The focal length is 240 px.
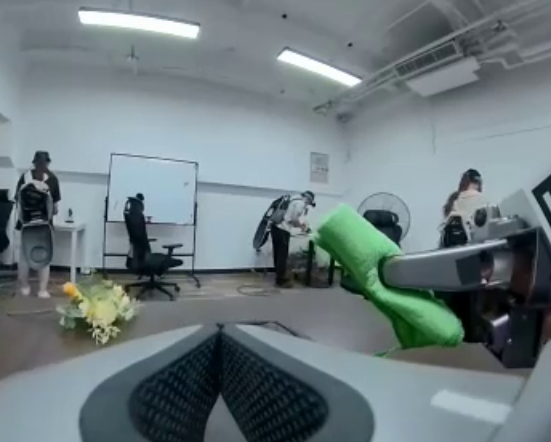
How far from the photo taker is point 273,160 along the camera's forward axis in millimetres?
3935

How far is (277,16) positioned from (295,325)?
317.0 centimetres

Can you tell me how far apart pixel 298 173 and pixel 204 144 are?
1.711 meters

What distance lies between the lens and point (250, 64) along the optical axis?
3.150 metres

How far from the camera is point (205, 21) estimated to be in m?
2.251

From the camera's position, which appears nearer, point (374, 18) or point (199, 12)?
point (199, 12)

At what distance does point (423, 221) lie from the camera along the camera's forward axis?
341.5 cm

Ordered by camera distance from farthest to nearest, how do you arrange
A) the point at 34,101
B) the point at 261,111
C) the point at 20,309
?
the point at 261,111
the point at 34,101
the point at 20,309

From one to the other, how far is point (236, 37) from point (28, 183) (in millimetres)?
2957

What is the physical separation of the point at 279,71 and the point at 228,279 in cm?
322.5

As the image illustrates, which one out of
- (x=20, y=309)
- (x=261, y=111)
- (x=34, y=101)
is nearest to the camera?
(x=20, y=309)

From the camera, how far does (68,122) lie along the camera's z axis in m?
2.317

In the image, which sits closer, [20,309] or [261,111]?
[20,309]

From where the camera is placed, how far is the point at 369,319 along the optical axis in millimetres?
720

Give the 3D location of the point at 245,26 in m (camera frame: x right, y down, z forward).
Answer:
(-0.246, -2.362, 2.435)

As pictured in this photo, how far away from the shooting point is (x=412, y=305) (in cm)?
18.0

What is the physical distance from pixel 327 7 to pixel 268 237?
10.212 feet

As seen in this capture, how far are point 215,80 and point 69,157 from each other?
8.029 feet

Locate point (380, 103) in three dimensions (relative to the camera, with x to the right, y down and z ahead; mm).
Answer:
(1919, -2022, 4008)

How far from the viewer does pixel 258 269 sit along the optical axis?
3.930 meters

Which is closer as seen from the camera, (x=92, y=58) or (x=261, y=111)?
(x=92, y=58)

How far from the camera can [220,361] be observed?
98mm

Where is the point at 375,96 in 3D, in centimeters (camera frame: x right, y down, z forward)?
(184.8, -214.5, 400.8)
